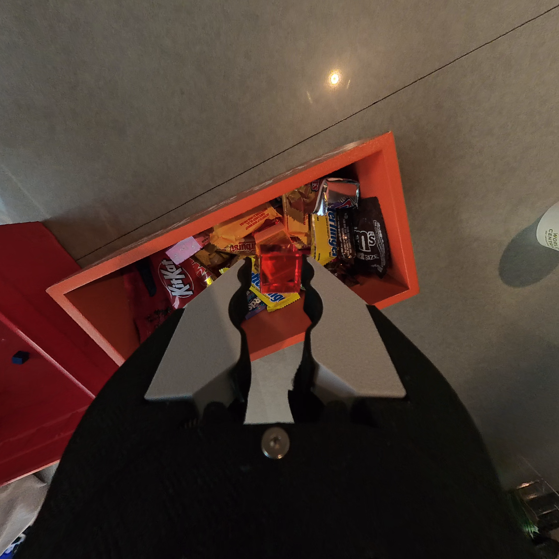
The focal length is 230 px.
[request] Which one is less deep in the scene, the point at (46, 145) or the point at (546, 279)?
[reply] point at (46, 145)
[request] The point at (129, 201) further away than the point at (192, 36)? Write 1 for yes and 0 for no.
[reply] 1
[request] Which has the lower depth value, the point at (342, 198) or the point at (194, 206)?
[reply] point at (342, 198)
[request] How far off is the point at (185, 377) from whoever took this picture? [mm] Just the number.
[reply] 68
[request] Estimate, in the real 3D scene, the distance from the point at (342, 198) to the point at (194, 206). [mm] Just the number.
[reply] 150
[request] Based on this photo, what's the distance between the point at (192, 36) and the point at (129, 201)? [mm] Just the number.
[reply] 151
[request] distance the point at (185, 377) and the point at (46, 145)
[mm] Just the number.
[reply] 276
